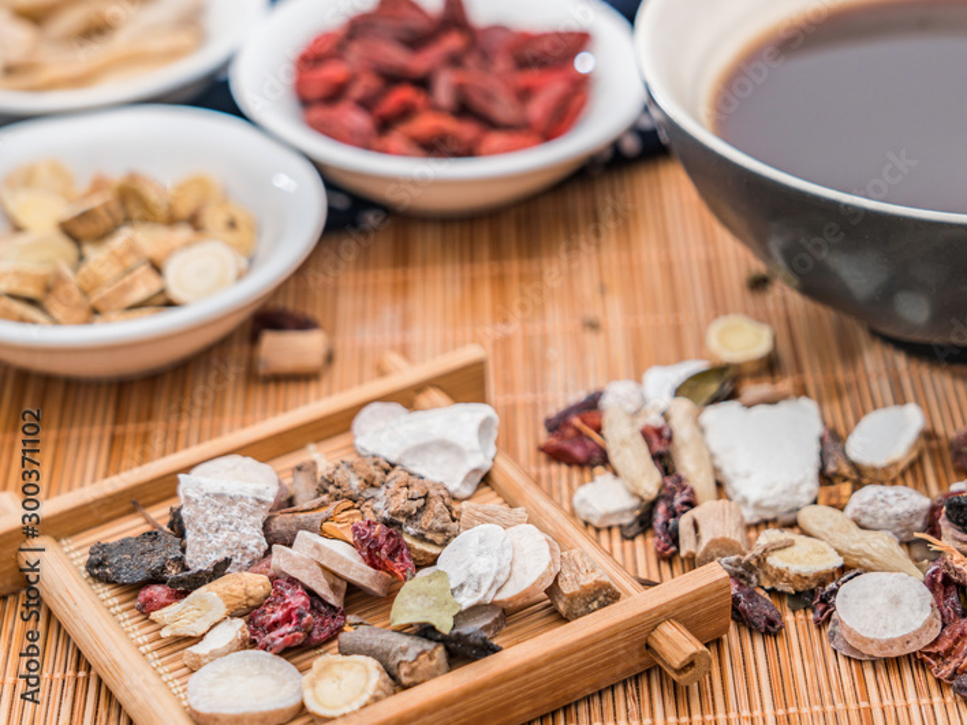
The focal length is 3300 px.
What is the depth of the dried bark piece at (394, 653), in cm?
66.1
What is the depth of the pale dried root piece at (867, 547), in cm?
69.6
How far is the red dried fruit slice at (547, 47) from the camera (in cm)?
81.9
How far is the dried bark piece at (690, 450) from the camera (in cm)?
72.5
